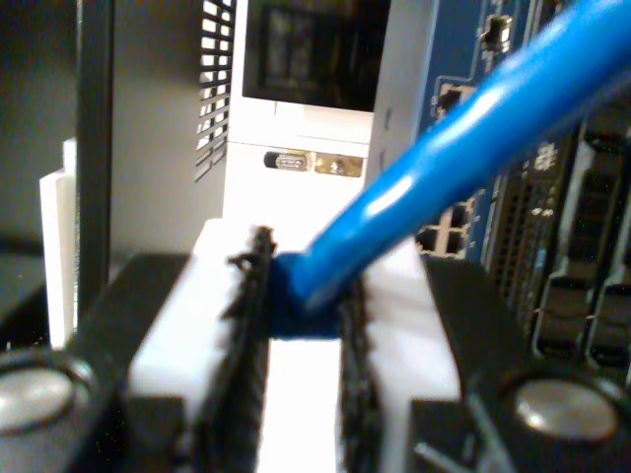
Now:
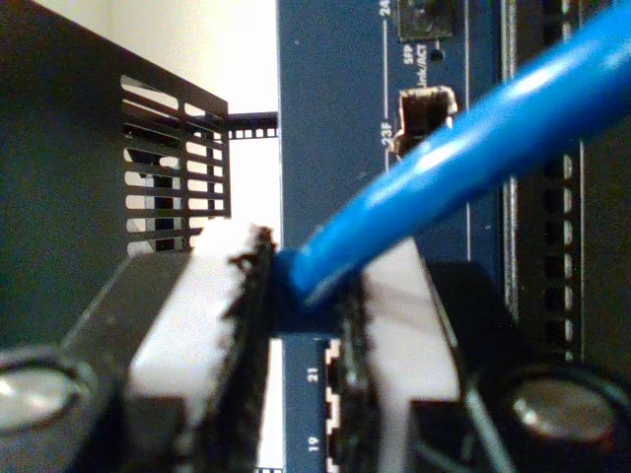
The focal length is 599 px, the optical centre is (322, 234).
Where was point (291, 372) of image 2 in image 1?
[421, 126]
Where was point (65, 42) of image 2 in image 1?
out of view
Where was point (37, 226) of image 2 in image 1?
[178, 35]
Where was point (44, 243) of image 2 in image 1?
[179, 48]
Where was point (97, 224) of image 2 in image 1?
[193, 38]
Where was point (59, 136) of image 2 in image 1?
out of view
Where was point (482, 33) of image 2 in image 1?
out of view
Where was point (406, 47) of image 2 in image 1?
out of view
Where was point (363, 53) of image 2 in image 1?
out of view
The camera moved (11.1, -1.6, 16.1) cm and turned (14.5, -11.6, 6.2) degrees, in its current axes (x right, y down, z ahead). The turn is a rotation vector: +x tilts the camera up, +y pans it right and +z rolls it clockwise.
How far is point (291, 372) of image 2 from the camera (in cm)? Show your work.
Match in image 1: (421, 126)
Lens distortion: small
Corrected for the turn = (421, 126) rotated by (-14.5, 11.6, -6.2) degrees = (545, 260)
Shift in x = 545 - 291 = 254 px
Pixels from centre = 545 - 322 = 223 px
Depth = (focal length * move right - pixels from centre * move ahead) / shift = (599 * 11.1 - 223 * 16.1) / 254 = (6648.9 - 3590.3) / 254 = 3058.6 / 254 = 12.0 cm
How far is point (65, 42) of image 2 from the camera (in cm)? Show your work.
Match in image 1: out of view, so can't triangulate
Estimated depth ≈ 30.1 cm
